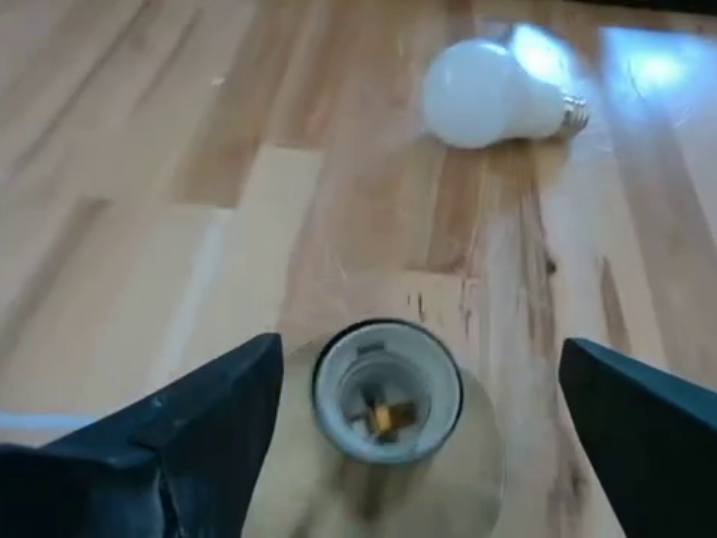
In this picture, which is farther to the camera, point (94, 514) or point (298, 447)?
point (298, 447)

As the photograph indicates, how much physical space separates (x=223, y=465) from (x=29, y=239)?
23.0 centimetres

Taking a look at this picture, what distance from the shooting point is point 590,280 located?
24.5cm

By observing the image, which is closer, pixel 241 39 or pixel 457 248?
pixel 457 248

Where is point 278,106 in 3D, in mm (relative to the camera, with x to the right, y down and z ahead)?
(-52, -106, 317)

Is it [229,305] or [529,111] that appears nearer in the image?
[229,305]

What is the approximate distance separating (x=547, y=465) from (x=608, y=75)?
290 mm

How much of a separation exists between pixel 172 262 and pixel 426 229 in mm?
132

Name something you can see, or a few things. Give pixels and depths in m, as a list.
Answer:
- lamp socket (386,392): 0.130 m

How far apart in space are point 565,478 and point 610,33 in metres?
0.353

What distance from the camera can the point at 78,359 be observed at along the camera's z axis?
21.0cm

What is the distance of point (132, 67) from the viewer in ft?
1.111

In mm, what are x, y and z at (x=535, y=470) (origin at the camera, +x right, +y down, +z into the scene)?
(71, 80, 191)

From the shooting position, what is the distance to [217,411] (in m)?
0.074

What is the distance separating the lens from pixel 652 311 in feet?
0.772

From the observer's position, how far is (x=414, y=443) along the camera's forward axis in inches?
4.77

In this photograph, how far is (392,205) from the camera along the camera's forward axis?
10.60 inches

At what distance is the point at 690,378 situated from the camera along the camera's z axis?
0.707 feet
